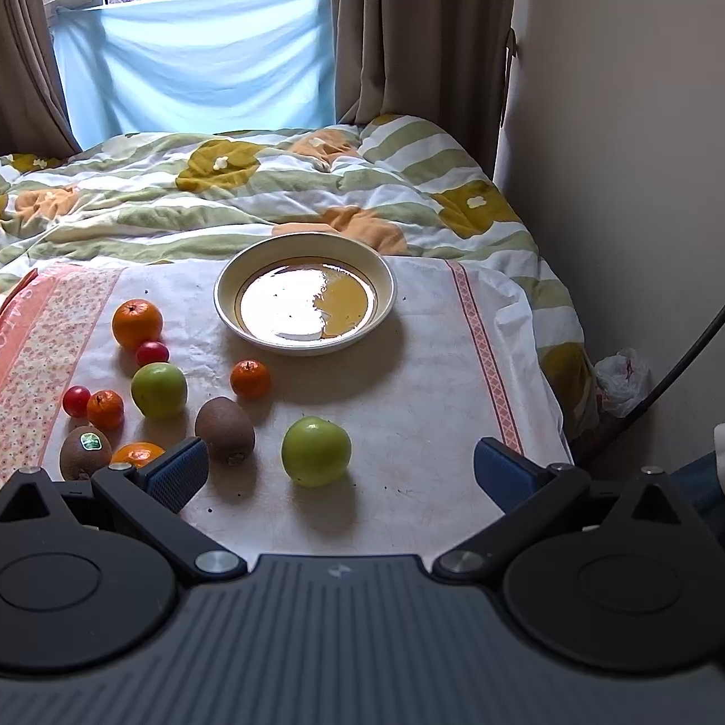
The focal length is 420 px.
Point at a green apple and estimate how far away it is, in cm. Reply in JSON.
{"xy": [314, 444], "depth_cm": 29.8}
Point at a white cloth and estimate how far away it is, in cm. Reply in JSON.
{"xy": [407, 391], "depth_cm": 38.7}
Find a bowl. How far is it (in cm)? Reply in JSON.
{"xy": [296, 250], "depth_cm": 50.7}
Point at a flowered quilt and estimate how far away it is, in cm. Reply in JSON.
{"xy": [395, 184], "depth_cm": 94.2}
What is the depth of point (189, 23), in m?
1.134
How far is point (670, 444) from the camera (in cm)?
59.7
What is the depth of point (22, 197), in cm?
94.2
